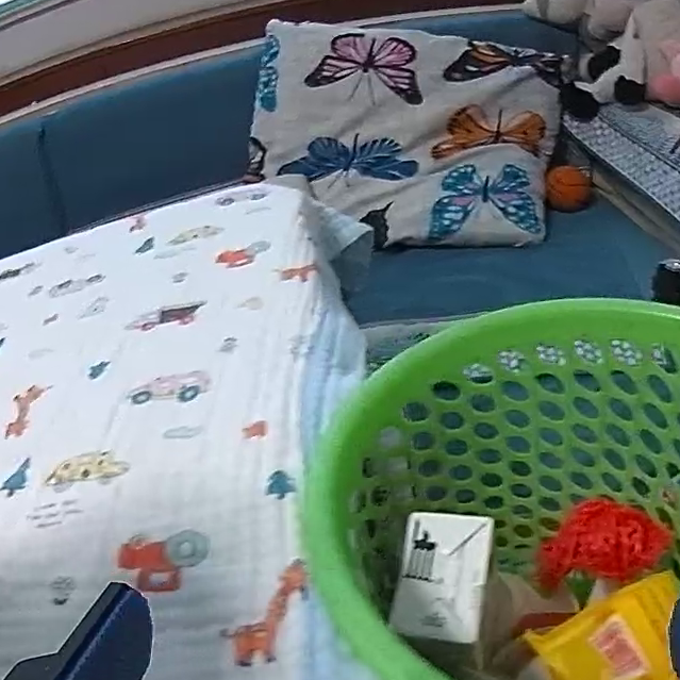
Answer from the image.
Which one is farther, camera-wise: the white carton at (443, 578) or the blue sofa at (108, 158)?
The blue sofa.
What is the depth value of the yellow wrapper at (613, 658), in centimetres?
28.1 centimetres.
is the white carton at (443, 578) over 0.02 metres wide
Yes.
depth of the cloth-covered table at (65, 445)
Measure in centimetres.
33.4 centimetres.
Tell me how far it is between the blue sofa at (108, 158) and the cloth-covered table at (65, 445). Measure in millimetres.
1098 millimetres.
